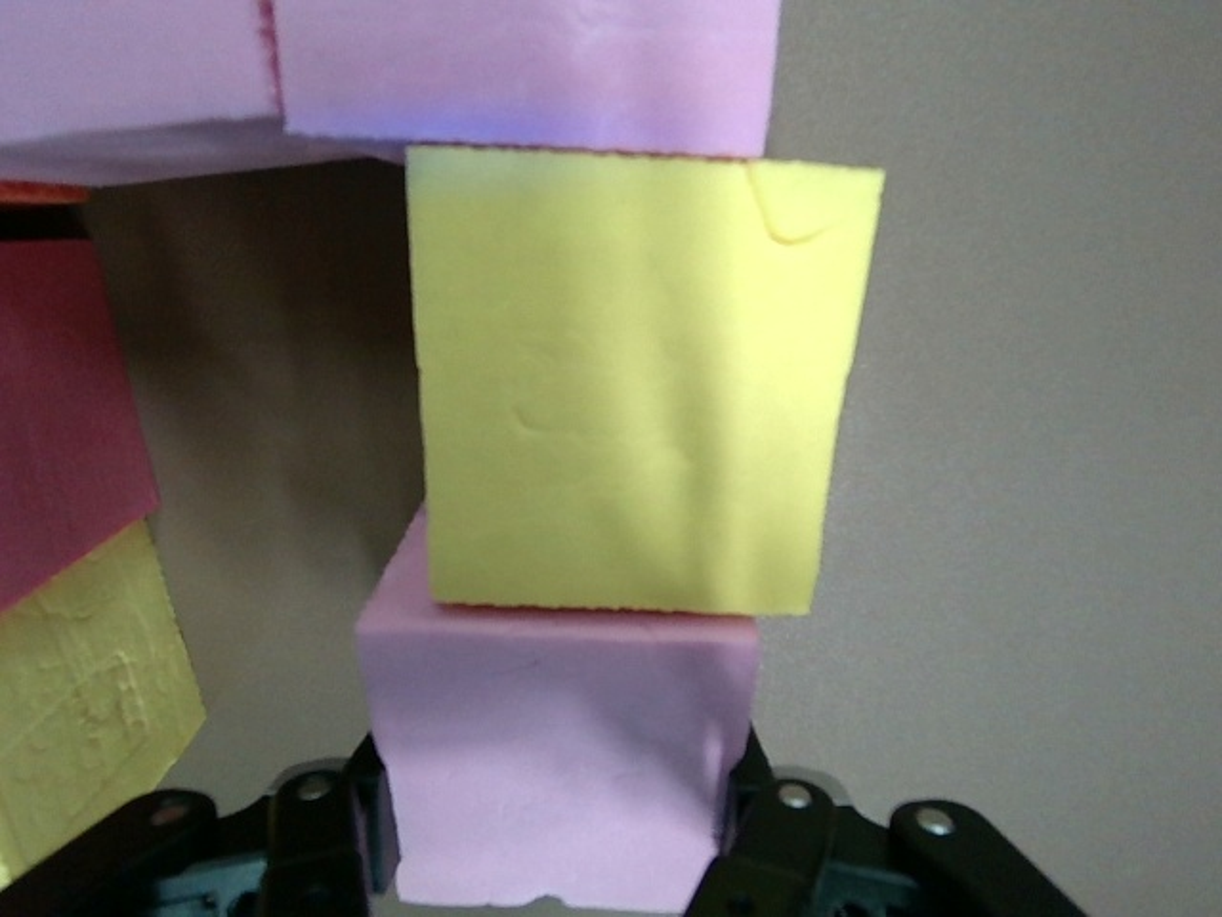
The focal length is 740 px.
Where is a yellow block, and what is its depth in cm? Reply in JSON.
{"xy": [632, 384], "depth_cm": 9.6}
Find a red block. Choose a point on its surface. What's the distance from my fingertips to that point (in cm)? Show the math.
Where the fingertips would meet: pixel (570, 746), depth ≈ 16.4 cm
Red block: pixel (60, 421), depth ≈ 13.7 cm
Ahead = object depth − fingertip depth = 13.7 − 16.4 = -2.7 cm
Right of the fingertips ≈ -9.4 cm
Down from the fingertips ≈ -7.1 cm
Straight-line distance = √(ahead² + right² + down²) = √((-2.7)² + (-9.4)² + (-7.1)²) = 12.1 cm
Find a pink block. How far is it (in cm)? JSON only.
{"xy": [552, 755], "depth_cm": 11.6}
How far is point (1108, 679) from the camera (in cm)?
18.3
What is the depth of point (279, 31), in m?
0.08
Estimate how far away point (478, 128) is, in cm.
8.7
